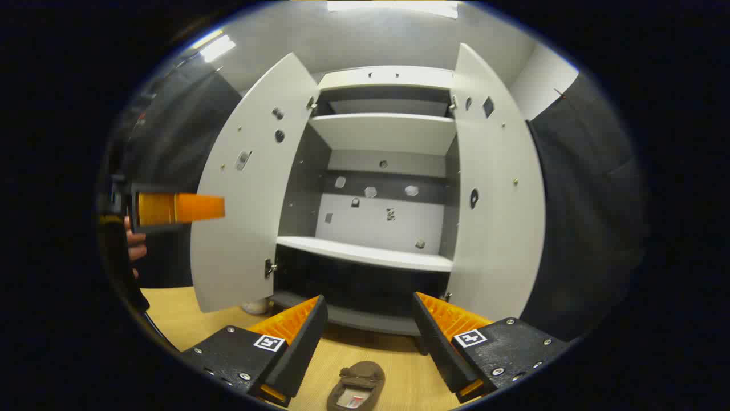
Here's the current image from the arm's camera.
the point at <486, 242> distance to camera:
22 centimeters.
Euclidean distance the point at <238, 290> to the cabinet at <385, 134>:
74 centimeters.
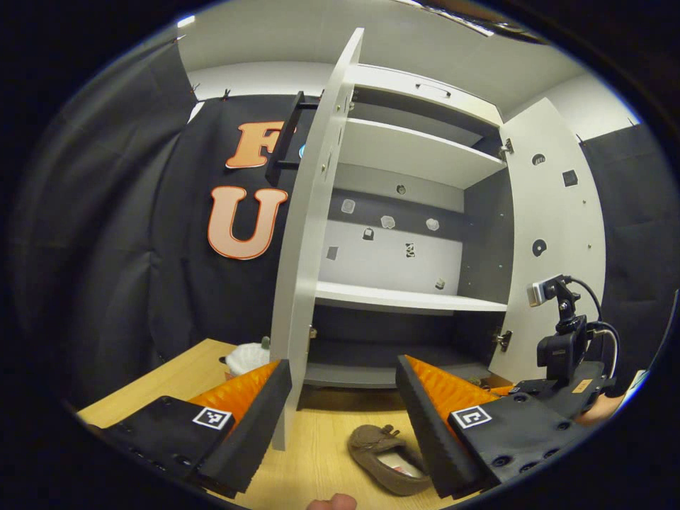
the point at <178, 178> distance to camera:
89 centimeters.
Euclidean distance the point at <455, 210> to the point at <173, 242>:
131 centimeters.
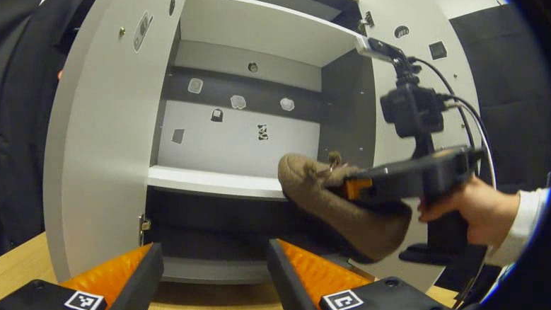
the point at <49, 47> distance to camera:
54 centimeters.
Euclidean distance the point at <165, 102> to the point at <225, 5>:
39 centimeters.
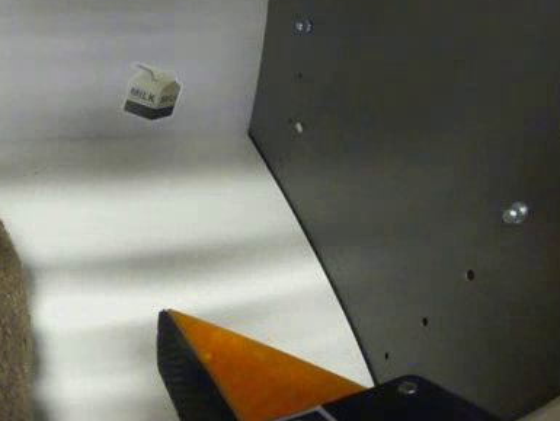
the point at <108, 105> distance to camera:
30 centimeters.
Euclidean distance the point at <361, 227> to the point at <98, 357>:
14 centimeters.
